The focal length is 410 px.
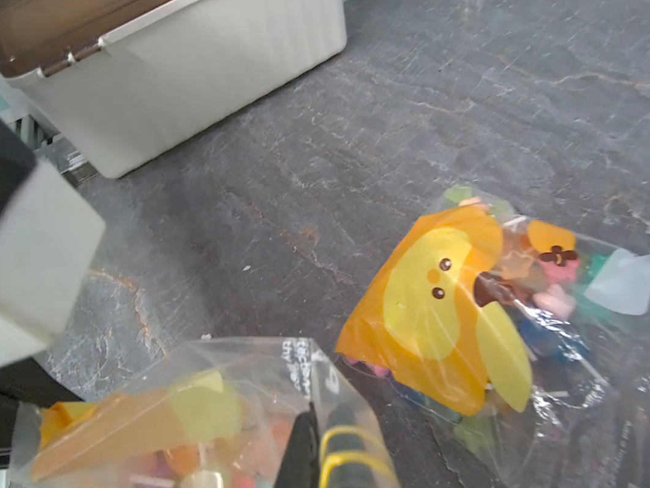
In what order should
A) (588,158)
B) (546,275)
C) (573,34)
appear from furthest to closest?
(573,34), (588,158), (546,275)

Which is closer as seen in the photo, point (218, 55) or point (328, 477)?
point (328, 477)

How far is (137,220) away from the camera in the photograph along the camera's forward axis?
399 mm

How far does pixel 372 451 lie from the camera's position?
8.2 cm

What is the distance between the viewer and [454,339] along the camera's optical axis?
24.2 centimetres

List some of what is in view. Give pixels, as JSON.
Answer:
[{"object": "ziploc bag", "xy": [249, 370]}]

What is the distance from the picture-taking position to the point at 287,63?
443 mm

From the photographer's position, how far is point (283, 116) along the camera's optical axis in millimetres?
439

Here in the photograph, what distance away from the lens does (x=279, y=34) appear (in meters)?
0.414

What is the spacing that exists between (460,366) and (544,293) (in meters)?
0.065

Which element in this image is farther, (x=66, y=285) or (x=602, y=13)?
(x=602, y=13)

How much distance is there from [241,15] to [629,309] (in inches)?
14.70

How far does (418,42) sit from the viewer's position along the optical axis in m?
0.466

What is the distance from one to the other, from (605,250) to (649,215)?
5.8 cm

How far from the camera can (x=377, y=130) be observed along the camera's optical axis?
401mm

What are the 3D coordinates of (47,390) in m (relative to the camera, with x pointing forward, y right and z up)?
(0.135, -0.090, -0.044)

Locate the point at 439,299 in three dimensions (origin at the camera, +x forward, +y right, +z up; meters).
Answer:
(0.253, 0.069, -0.030)

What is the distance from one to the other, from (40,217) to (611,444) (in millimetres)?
232
